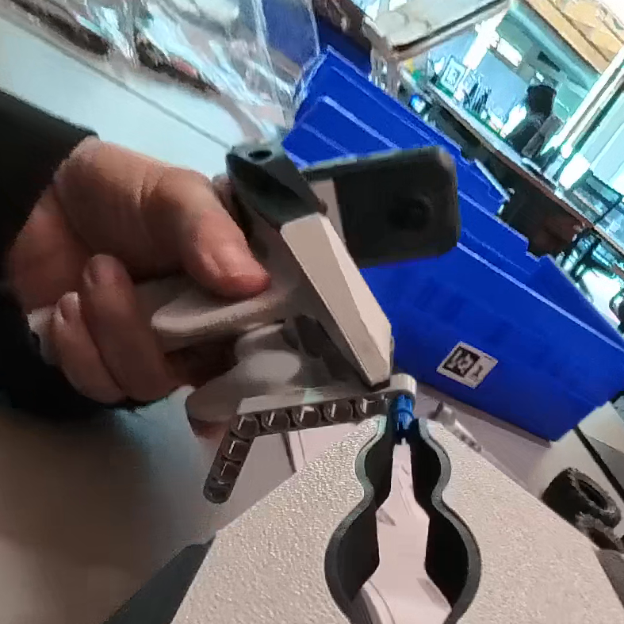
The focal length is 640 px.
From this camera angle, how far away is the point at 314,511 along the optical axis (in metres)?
0.098

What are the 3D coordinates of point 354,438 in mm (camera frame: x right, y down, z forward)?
(9, 24, 119)

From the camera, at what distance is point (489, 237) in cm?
65.8

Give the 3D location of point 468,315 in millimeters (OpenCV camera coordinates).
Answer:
(113, 6, 452)

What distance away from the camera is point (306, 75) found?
2.951 ft

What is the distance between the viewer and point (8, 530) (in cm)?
20.1

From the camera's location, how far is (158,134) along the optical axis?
0.625 metres

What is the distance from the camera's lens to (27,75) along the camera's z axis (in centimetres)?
55.8

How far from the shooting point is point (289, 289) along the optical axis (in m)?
0.188

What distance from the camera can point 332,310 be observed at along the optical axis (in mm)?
170

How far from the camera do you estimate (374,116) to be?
2.866 feet
